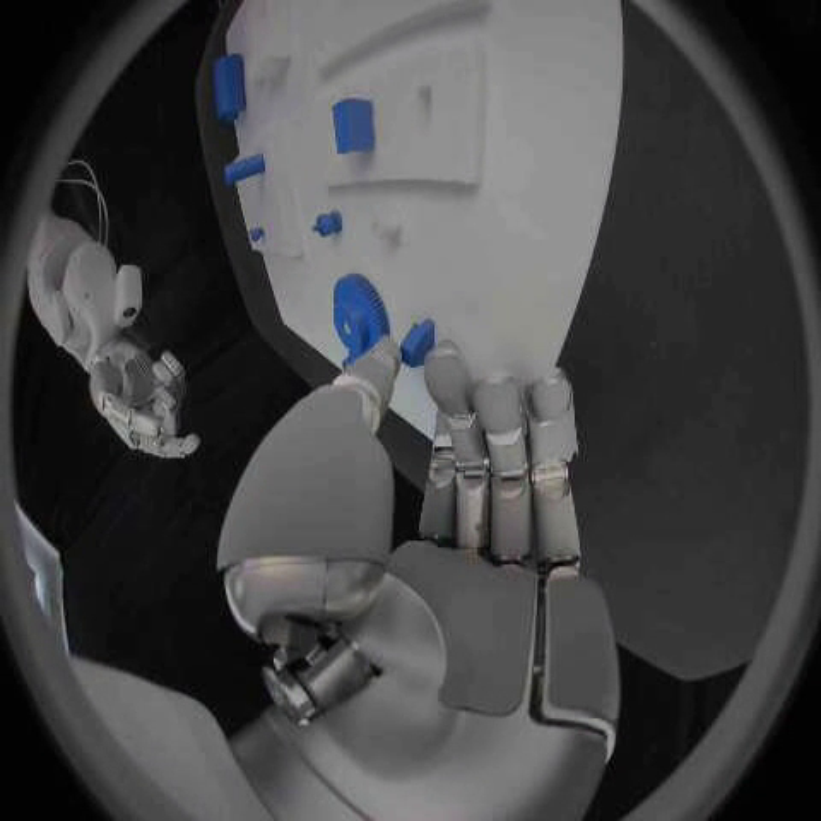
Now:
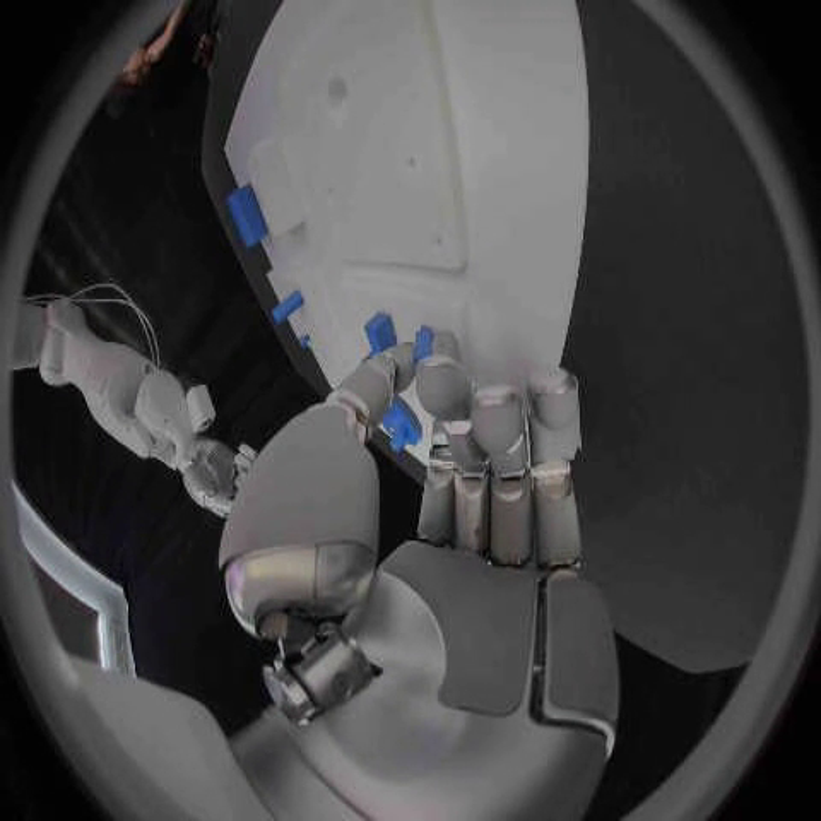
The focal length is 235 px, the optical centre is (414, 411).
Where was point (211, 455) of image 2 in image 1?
[131, 363]
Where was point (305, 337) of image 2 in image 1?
[257, 231]
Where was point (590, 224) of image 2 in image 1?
moved
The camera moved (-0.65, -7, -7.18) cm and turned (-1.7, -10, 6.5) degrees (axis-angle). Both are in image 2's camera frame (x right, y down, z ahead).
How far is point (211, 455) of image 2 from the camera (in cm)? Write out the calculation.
Same point in image 1: (131, 363)
Lens distortion: too large to triangulate
Estimated depth ≈ 28.1 cm
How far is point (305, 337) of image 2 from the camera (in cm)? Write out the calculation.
Same point in image 1: (257, 231)
Lens distortion: too large to triangulate
Estimated depth ≈ 29.1 cm
